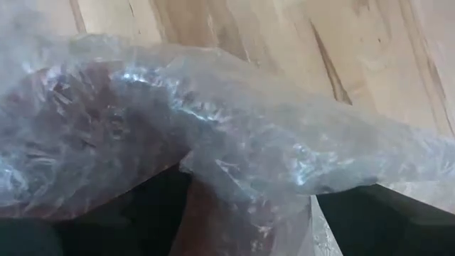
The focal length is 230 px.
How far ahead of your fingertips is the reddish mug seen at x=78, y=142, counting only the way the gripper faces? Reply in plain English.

That'd be 0.006 m.

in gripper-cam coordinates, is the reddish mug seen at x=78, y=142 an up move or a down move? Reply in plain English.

It has to go up to point at the reddish mug seen at x=78, y=142.

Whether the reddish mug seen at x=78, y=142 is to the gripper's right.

nope

